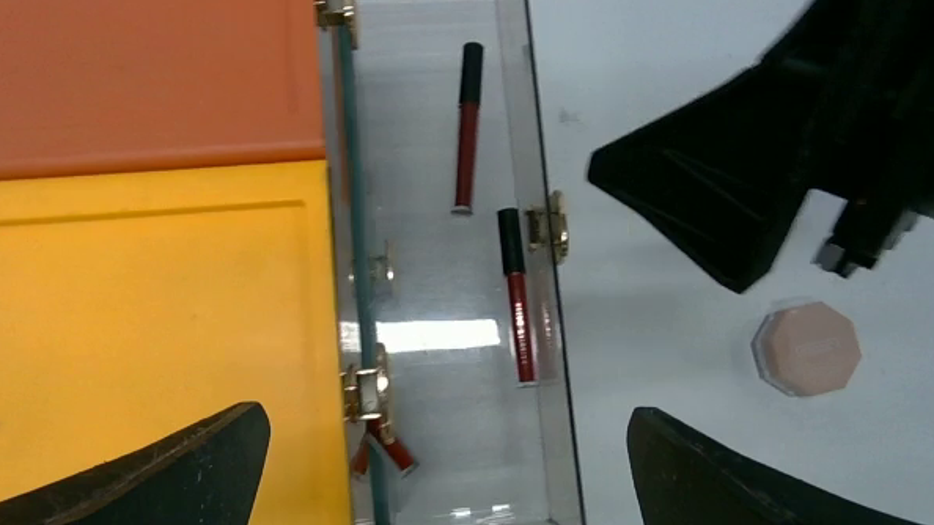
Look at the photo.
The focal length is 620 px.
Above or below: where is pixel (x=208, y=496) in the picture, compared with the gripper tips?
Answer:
below
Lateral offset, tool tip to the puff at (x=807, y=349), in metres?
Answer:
right by 0.240 m
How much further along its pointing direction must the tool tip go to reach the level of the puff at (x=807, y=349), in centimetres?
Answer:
18.9 cm
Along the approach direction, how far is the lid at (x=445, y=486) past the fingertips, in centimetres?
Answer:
11.5 cm
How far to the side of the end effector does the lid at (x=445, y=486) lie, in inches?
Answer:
left by 0.5 in
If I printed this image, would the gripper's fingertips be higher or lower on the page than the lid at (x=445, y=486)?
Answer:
higher
